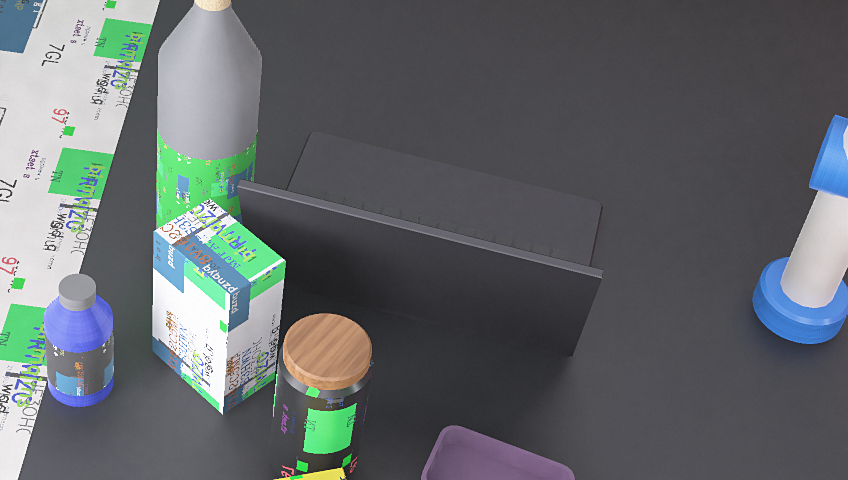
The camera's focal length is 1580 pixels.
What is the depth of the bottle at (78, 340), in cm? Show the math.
Physical size ~ 5.5 cm
Edge pixels: (45, 341), (112, 339)
Apparent size = sqrt((112 - 45)**2 + (341 - 339)**2) = 67 px
Distance = focal length * physical size / apparent size = 1580 * 5.5 / 67 = 129.7 cm
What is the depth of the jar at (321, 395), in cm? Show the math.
Physical size ~ 13.6 cm
Edge pixels: (314, 471), (330, 314)
Apparent size = sqrt((330 - 314)**2 + (471 - 314)**2) = 158 px
Distance = focal length * physical size / apparent size = 1580 * 13.6 / 158 = 136.0 cm
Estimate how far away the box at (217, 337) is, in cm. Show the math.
Physical size ~ 18.1 cm
Edge pixels: (217, 409), (219, 206)
Apparent size = sqrt((219 - 217)**2 + (409 - 206)**2) = 203 px
Distance = focal length * physical size / apparent size = 1580 * 18.1 / 203 = 140.9 cm
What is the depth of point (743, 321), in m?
1.536
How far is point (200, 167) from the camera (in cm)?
137.9
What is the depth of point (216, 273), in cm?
128.1
